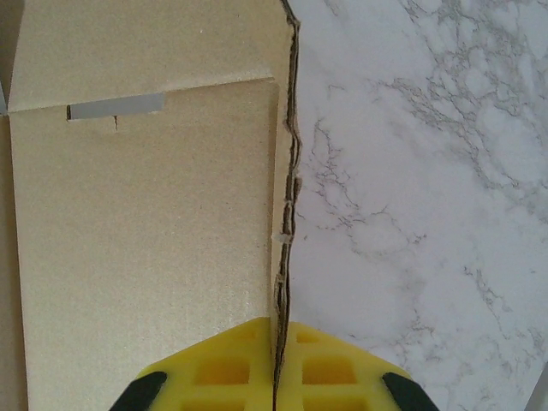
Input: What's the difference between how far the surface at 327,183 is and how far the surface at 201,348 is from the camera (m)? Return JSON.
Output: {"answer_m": 0.183}
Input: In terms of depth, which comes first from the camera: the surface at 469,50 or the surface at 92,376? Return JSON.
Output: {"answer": "surface at 92,376"}
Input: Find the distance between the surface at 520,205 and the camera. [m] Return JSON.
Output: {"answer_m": 0.350}
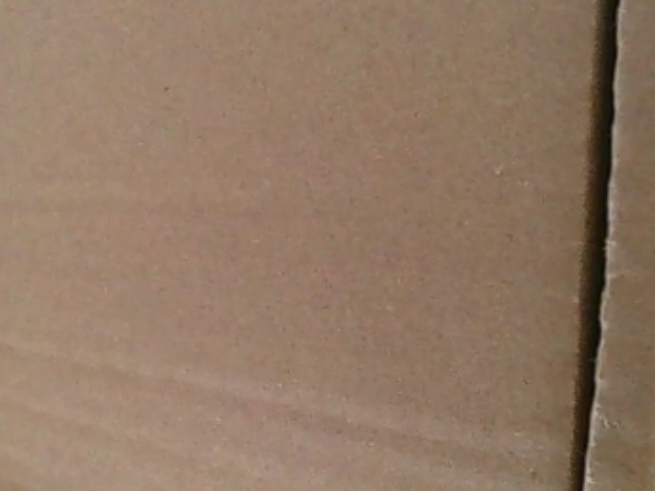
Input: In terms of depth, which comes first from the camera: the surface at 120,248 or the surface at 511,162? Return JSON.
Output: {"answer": "surface at 511,162"}
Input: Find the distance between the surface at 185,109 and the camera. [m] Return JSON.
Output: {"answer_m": 0.127}
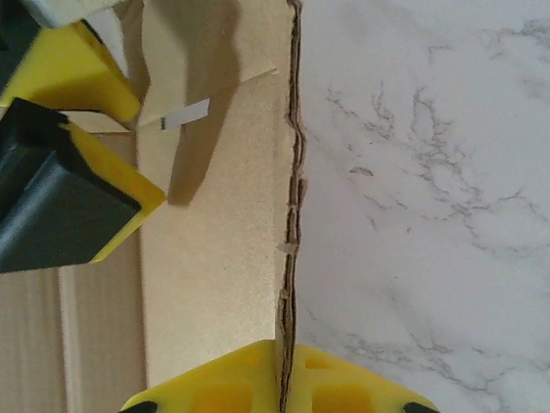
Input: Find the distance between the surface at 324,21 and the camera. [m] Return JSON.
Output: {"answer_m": 0.233}
